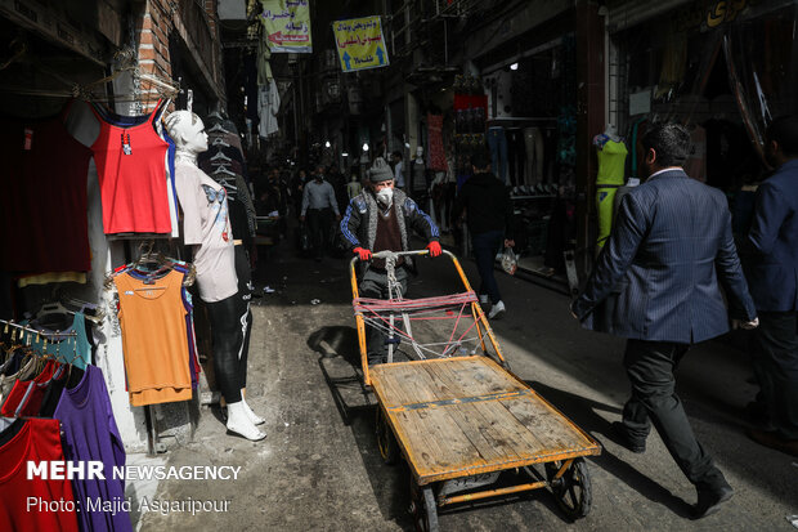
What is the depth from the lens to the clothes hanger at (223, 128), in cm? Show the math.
Opposite edges: (206, 127), (235, 127)
Real size across the line of sight ≈ 33.3 cm
Size in the image = 235 - 206 = 29 px
Focal length ≈ 530 px
Distance = focal length · real size / size in the image = 530 · 33.3 / 29 = 608.6 cm
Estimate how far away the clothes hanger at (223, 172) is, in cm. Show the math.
Opposite edges: (215, 169), (236, 175)
Real size across the line of sight ≈ 22.9 cm
Size in the image = √((236 - 215)² + (175 - 169)²) = 22 px
Distance = focal length · real size / size in the image = 530 · 22.9 / 22 = 551.7 cm
